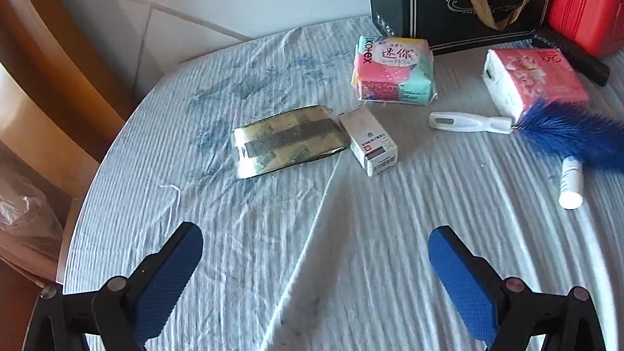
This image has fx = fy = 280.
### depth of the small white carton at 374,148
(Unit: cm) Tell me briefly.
The camera sees the small white carton at 374,148 at a depth of 24.2cm.

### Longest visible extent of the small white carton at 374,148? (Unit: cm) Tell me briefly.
The longest measurement of the small white carton at 374,148 is around 6.4cm.

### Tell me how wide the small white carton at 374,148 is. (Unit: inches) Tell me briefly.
The small white carton at 374,148 has a width of 1.4in.

